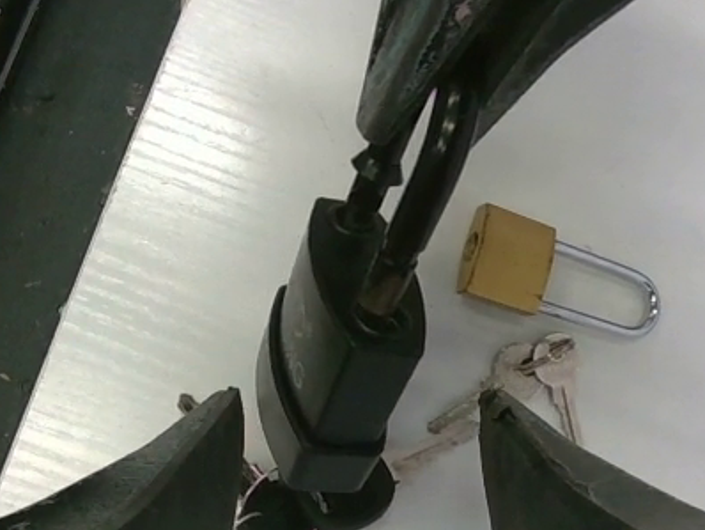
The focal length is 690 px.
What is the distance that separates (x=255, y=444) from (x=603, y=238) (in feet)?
0.446

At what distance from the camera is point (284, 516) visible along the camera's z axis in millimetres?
190

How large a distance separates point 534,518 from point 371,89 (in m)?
0.083

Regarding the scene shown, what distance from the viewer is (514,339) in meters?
0.226

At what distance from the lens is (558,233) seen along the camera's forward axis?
0.771ft

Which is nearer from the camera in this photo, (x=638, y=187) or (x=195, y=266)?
(x=195, y=266)

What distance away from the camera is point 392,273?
13.1cm

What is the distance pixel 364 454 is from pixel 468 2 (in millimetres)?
94

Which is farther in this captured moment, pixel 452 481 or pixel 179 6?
pixel 179 6

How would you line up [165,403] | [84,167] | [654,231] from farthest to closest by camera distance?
[654,231], [84,167], [165,403]

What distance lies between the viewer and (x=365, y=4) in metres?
0.232

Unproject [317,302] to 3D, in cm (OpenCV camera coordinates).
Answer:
(-0.7, 0.8, 14.3)

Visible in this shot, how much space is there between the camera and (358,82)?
0.228 meters

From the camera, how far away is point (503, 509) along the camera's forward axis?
122mm

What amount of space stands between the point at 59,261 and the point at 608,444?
18.8cm

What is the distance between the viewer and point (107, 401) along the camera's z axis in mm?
198

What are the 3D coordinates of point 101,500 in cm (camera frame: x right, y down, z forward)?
(-3.2, 3.0, 8.5)

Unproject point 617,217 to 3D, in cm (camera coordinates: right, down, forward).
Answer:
(9.2, -1.6, 24.1)

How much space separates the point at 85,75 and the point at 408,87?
0.142 m

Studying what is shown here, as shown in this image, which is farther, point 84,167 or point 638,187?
point 638,187

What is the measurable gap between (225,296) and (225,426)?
0.286 feet

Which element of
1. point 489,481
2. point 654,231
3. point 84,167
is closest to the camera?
point 489,481

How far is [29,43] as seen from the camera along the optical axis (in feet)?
0.733
